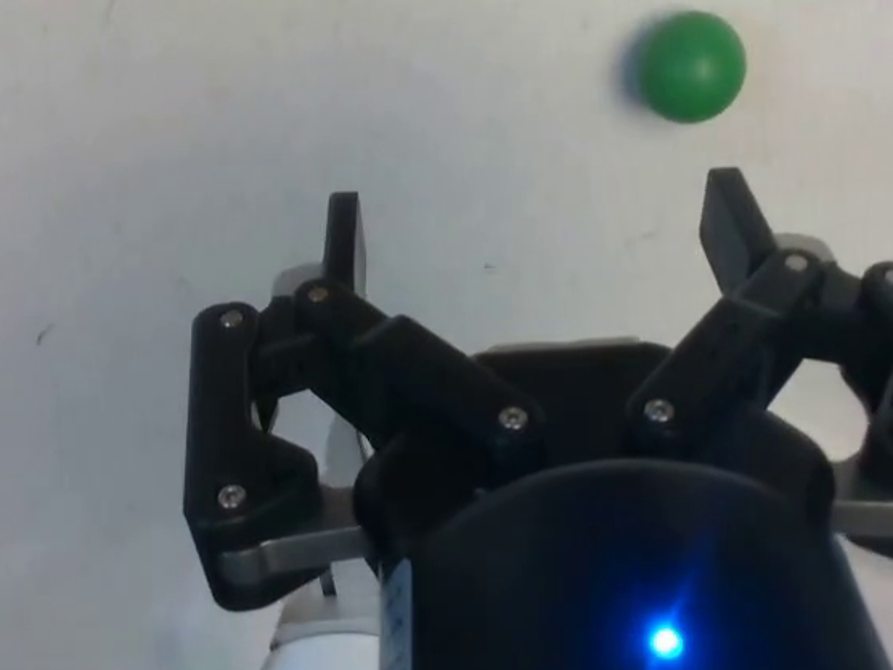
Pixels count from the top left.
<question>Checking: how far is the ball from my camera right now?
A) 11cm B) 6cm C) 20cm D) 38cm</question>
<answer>D</answer>
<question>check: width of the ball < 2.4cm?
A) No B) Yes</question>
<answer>A</answer>
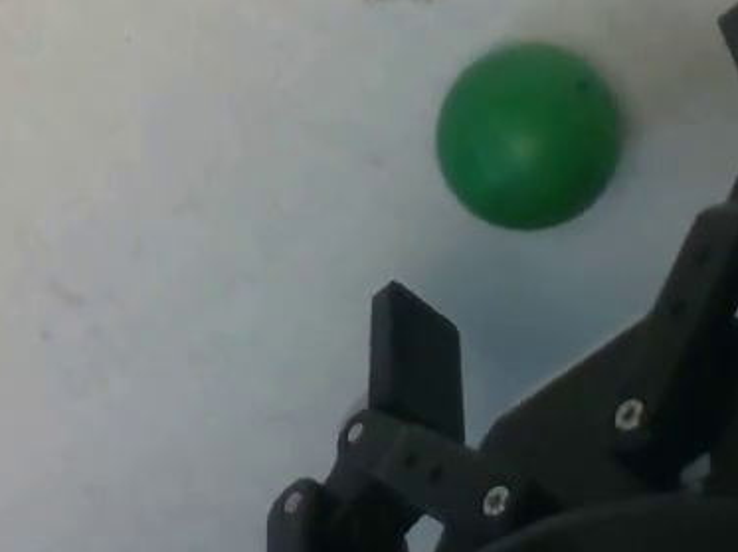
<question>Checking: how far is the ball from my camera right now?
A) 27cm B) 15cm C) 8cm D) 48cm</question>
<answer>A</answer>
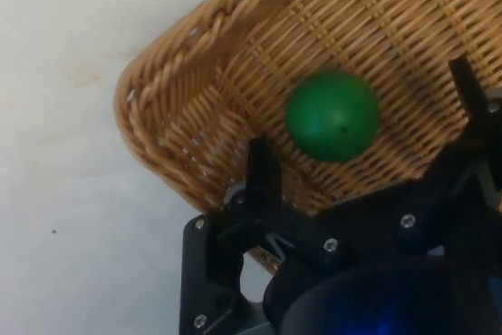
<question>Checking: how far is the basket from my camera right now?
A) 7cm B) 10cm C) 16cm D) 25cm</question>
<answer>D</answer>
